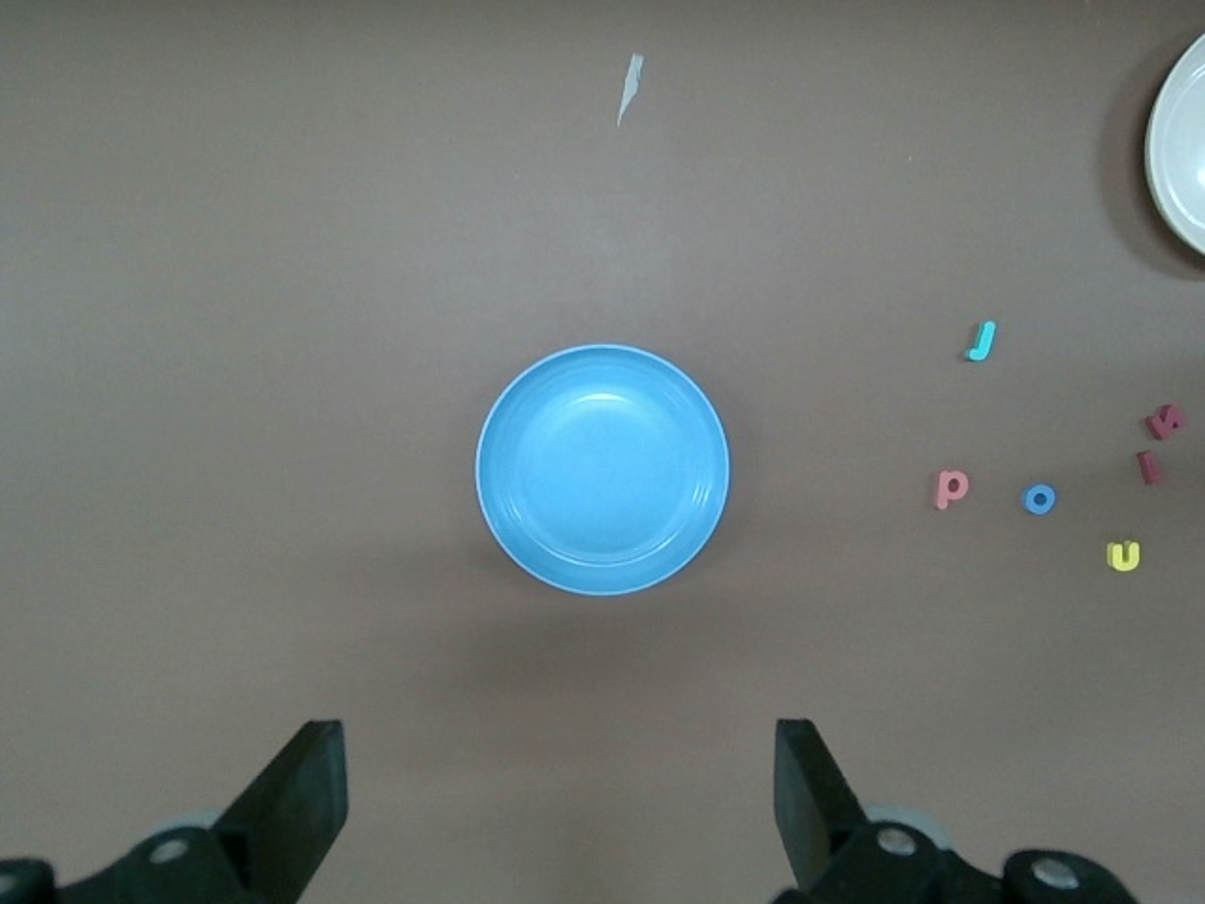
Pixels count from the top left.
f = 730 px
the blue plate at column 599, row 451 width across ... 19.5 centimetres
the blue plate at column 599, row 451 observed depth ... 58.5 centimetres
